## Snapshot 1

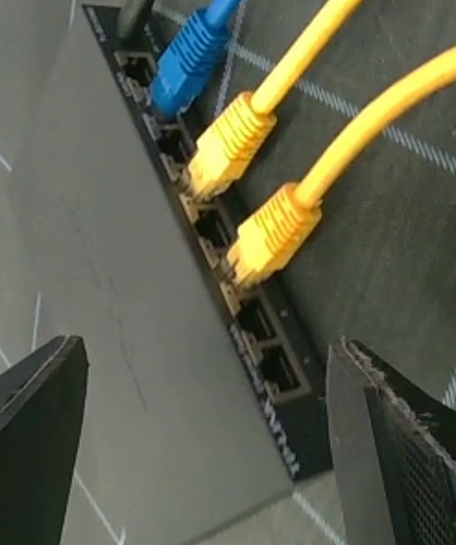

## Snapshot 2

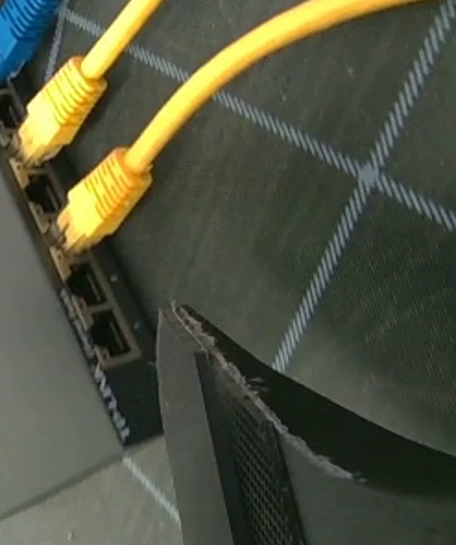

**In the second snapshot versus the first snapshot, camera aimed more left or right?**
Right

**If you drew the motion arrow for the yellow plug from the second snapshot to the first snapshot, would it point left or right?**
Right

